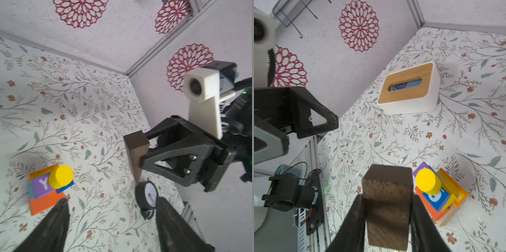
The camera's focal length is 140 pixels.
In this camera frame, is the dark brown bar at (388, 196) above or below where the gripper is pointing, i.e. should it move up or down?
Head up to aim at the dark brown bar at (388, 196).
